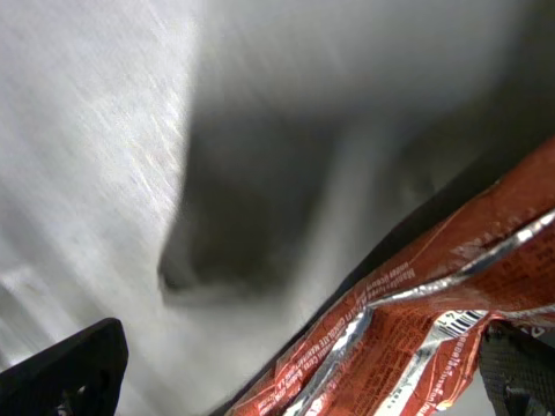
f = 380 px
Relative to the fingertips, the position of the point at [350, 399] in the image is lower.
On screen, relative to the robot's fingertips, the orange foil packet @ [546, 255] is higher.
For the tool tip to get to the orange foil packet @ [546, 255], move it 4.8 centimetres to the right, 3.3 centimetres up and 1.0 centimetres back.
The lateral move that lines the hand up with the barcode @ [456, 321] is 3.9 centimetres to the right.
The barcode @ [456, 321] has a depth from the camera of 9.1 centimetres.
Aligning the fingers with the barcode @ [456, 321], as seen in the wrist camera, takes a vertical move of 0.7 centimetres up.
